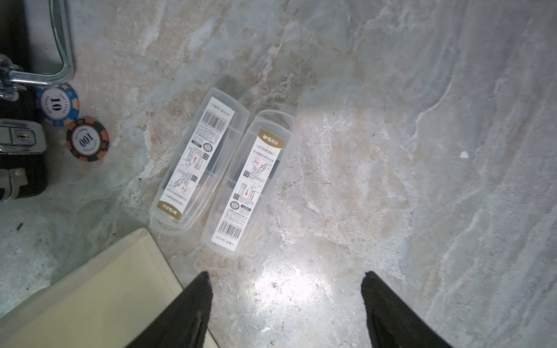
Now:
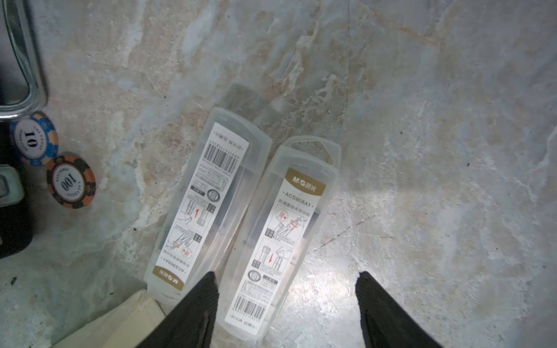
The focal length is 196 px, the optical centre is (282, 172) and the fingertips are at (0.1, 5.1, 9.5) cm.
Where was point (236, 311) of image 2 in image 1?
[220, 233]
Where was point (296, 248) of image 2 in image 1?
[264, 185]
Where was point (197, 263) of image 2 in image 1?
[192, 198]
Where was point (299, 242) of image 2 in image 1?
[266, 180]
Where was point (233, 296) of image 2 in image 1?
[218, 221]
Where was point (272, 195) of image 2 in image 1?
[249, 148]
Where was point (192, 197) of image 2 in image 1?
[192, 148]
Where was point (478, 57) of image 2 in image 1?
[377, 70]
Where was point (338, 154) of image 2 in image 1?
[293, 122]
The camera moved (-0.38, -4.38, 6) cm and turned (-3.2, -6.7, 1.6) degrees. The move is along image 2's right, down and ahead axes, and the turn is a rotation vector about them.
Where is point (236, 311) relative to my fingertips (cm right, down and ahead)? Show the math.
Match in image 1: (220, 233)
Lens distortion: small
Corrected for the turn = (220, 233) rotated by (3.2, 6.7, -1.6) degrees = (247, 221)
Disparity in y = 221 - 311 = -90 px
Pixels from centre = 221 - 172 = 49 px
Depth = (focal length · move down - pixels from centre · move ahead) / disparity = (196 · (-4.38) - 49 · 6) / (-90) = (-858.48 - 294) / (-90) = -1152.48 / (-90) = 12.8 cm
Right of the camera ≈ -3.0 cm
Down from the camera ≈ 8.5 cm
Offset = (right, down, depth) - fingertips = (-3.0, 8.5, 12.8) - (0.1, 5.1, 9.5) = (-3.1, 3.4, 3.3) cm
Is that point where the fingertips would close? no
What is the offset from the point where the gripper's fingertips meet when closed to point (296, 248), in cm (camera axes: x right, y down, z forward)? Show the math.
Match in image 1: (264, 185)
Lens distortion: small
Corrected for the turn = (264, 185) rotated by (3.2, 6.7, -1.6) degrees = (287, 174)
Disparity in y = 174 - 248 = -74 px
Pixels from centre = 174 - 172 = 2 px
Depth = (focal length · move down - pixels from centre · move ahead) / disparity = (196 · (-4.38) - 2 · 6) / (-74) = (-858.48 - 12) / (-74) = -870.48 / (-74) = 11.8 cm
Right of the camera ≈ 0.9 cm
Down from the camera ≈ 4.3 cm
Offset = (right, down, depth) - fingertips = (0.9, 4.3, 11.8) - (0.1, 5.1, 9.5) = (0.8, -0.8, 2.3) cm
Is that point where the fingertips would close? no
